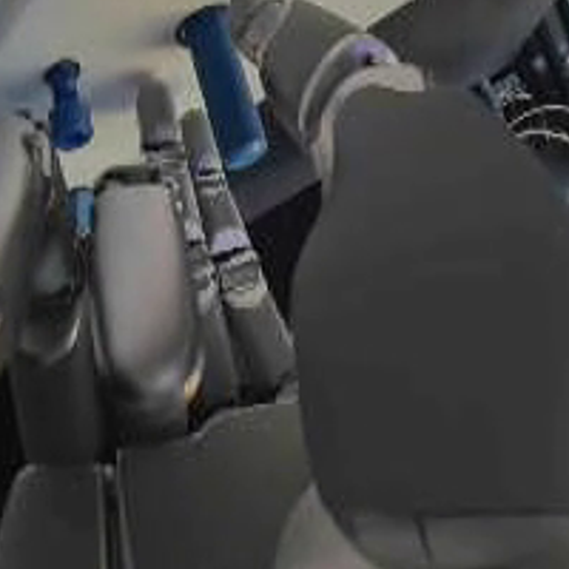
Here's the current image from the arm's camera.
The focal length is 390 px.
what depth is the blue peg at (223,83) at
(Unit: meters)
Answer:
0.111 m
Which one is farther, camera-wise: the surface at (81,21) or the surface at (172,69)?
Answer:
the surface at (172,69)
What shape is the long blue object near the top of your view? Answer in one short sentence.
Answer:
It is roughly a long cylinder with a wider rim at one end.
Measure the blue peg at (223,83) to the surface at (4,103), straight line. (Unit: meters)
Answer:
0.073 m
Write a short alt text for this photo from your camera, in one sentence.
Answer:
A close-up of dark grey robotic gripper parts with blue objects on a pale surface beyond them.
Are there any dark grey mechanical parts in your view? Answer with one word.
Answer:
Yes
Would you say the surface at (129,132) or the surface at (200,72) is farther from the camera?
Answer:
the surface at (129,132)
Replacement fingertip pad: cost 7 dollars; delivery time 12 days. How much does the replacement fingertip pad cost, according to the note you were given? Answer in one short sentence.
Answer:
The replacement fingertip pad costs 7 dollars.
